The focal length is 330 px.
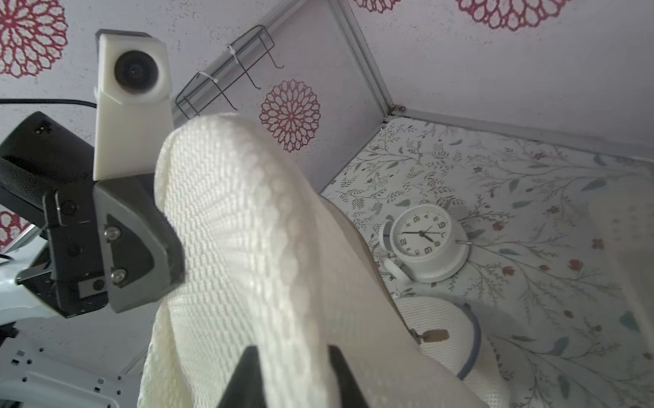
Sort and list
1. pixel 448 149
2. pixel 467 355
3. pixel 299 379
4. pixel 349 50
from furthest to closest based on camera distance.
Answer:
pixel 349 50 → pixel 448 149 → pixel 467 355 → pixel 299 379

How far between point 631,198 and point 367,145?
0.559 m

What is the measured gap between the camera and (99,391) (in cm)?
43.9

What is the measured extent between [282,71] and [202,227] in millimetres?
719

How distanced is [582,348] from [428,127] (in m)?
0.499

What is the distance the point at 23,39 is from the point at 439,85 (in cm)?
82.3

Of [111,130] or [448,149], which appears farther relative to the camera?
[448,149]

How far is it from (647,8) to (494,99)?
0.852ft

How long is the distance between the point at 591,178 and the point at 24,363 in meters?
0.809

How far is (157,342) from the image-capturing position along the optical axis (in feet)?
0.510

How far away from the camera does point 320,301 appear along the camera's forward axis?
89 millimetres

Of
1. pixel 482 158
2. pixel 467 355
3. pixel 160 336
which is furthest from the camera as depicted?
pixel 482 158

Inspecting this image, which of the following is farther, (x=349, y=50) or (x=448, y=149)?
(x=349, y=50)

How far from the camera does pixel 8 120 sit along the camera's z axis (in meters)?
0.525

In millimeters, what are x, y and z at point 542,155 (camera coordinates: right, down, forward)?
(359, -80, 598)

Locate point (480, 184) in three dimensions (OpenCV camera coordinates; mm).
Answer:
(269, -35, 624)

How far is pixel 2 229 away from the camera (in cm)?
57.3

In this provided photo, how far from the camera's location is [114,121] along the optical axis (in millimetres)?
178

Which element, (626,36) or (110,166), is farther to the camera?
(626,36)

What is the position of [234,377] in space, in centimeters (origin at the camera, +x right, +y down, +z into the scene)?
(-2.3, 3.8, 8.0)

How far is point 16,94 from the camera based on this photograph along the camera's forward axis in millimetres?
519

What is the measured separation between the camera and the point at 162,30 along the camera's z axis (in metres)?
0.609

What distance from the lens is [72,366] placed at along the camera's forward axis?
433 millimetres
